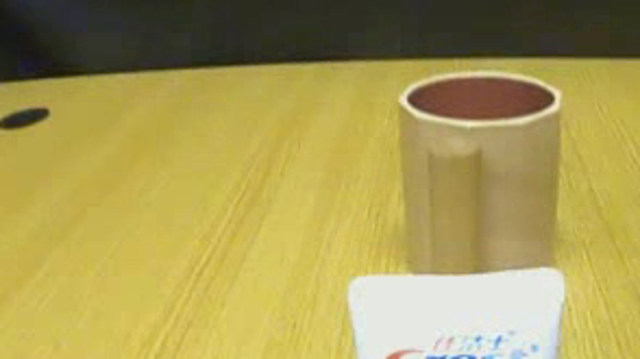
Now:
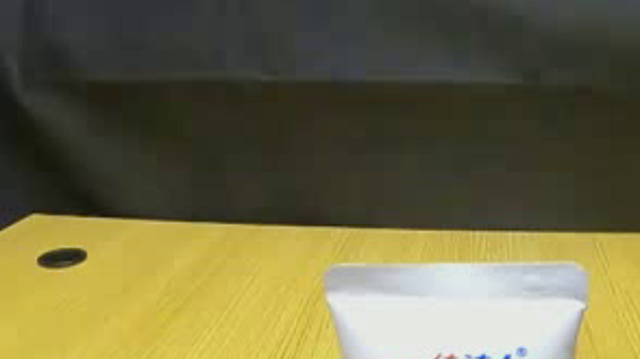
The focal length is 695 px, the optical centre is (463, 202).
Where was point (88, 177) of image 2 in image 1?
[48, 35]
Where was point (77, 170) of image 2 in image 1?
[36, 30]
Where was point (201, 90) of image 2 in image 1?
out of view
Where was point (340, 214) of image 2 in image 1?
[312, 56]
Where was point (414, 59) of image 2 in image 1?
out of view
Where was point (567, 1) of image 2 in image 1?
out of view
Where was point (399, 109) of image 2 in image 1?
out of view
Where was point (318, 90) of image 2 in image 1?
out of view
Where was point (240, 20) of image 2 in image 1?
out of view
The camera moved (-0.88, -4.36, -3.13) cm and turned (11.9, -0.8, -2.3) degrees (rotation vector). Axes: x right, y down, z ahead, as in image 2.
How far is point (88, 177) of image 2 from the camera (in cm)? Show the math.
Match in image 1: (48, 35)
Lens distortion: too large to triangulate
Depth ≈ 73.1 cm
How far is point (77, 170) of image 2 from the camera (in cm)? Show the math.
Match in image 1: (36, 30)
Lens distortion: too large to triangulate
Depth ≈ 73.0 cm
